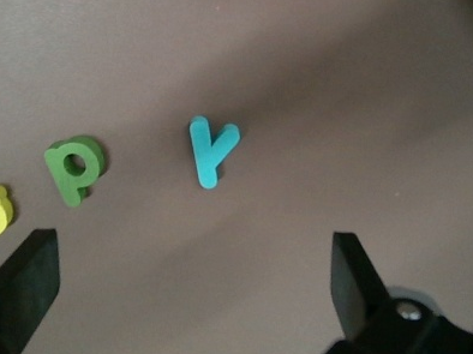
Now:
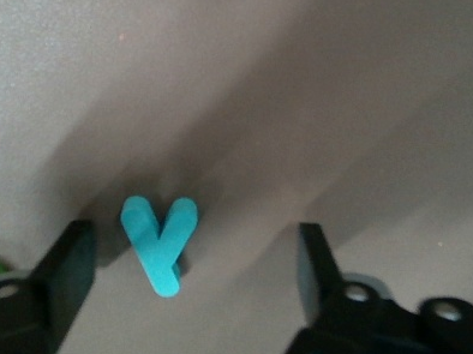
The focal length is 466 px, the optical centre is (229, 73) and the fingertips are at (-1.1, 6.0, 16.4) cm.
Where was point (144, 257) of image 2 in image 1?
[198, 157]
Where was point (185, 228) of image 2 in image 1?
[230, 143]
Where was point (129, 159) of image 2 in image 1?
[202, 90]
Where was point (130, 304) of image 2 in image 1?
[180, 190]
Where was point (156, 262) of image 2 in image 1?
[206, 162]
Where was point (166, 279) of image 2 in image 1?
[209, 175]
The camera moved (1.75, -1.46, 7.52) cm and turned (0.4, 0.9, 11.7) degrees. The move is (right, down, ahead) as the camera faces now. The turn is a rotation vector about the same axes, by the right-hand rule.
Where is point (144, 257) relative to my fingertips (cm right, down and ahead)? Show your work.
Match in image 1: (198, 157)
Lens distortion: small
Corrected for the turn = (198, 157) rotated by (-0.4, -0.9, -11.7) degrees = (209, 166)
Disparity in y = 166 - 257 = -91 px
Pixels from centre = 166 - 73 = 93 px
Depth = (focal length × move down - pixels from centre × move ahead) / disparity = (466 × (-1.46) - 93 × 7.52) / (-91) = (-680.36 - 699.36) / (-91) = -1379.72 / (-91) = 15.2 cm
Right of the camera = (x - centre x) × depth / focal length = (144 - 229) × 15.2 / 466 = -2.8 cm
Down from the camera = (y - centre y) × depth / focal length = (257 - 73) × 15.2 / 466 = 6.0 cm
Offset = (right, down, depth) - fingertips = (-2.8, 6.0, 15.2) - (-1.1, 6.0, 16.4) = (-1.7, 0.0, -1.2) cm
Between the fingers? yes
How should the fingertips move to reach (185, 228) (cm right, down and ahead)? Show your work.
Match in image 1: (230, 143)
Lens distortion: small
Corrected for the turn = (230, 143) rotated by (-0.4, -0.9, -11.7) degrees = (237, 145)
Disparity in y = 145 - 228 = -83 px
Pixels from centre = 145 - 73 = 72 px
Depth = (focal length × move down - pixels from centre × move ahead) / disparity = (466 × (-1.46) - 72 × 7.52) / (-83) = (-680.36 - 541.44) / (-83) = -1221.8 / (-83) = 14.7 cm
Right of the camera = (x - centre x) × depth / focal length = (185 - 229) × 14.7 / 466 = -1.4 cm
Down from the camera = (y - centre y) × depth / focal length = (228 - 73) × 14.7 / 466 = 4.9 cm
Offset = (right, down, depth) - fingertips = (-1.4, 4.9, 14.7) - (-1.1, 6.0, 16.4) = (-0.3, -1.1, -1.7) cm
Between the fingers? maybe
